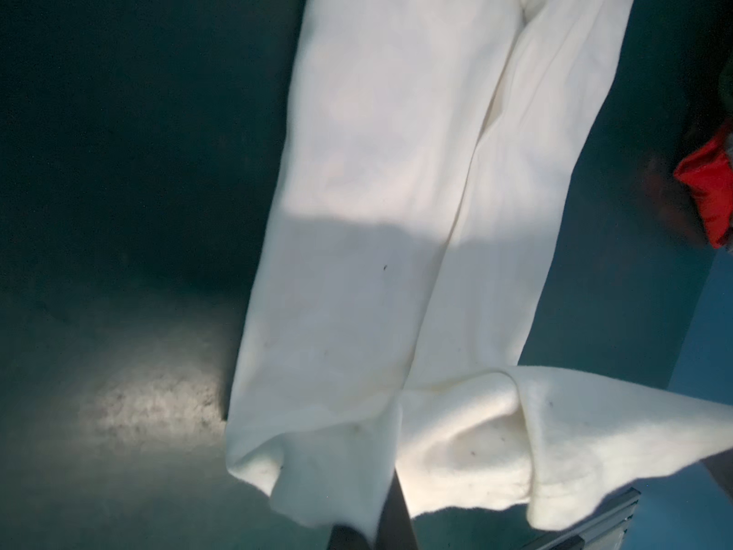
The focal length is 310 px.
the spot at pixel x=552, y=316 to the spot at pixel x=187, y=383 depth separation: 14.3 centimetres
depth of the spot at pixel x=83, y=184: 11.2 centimetres
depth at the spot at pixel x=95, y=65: 10.8 centimetres
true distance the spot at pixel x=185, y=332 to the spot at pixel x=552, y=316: 29.6 centimetres
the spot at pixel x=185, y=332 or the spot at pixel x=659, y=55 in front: the spot at pixel x=185, y=332
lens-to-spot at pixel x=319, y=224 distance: 15.5 centimetres
